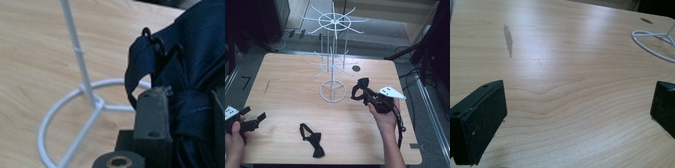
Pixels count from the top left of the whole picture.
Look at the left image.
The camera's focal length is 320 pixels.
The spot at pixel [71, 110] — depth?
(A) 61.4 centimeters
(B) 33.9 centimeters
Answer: B
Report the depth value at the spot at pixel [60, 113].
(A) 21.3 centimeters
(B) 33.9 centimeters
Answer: B
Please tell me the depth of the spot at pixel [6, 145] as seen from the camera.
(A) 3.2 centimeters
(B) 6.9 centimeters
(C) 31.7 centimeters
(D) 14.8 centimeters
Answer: C
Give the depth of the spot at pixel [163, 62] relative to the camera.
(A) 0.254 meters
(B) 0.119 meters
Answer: B
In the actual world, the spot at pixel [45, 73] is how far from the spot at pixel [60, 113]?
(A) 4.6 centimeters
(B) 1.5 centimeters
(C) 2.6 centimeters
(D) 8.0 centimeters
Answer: D
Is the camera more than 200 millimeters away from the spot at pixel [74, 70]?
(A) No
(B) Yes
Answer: B
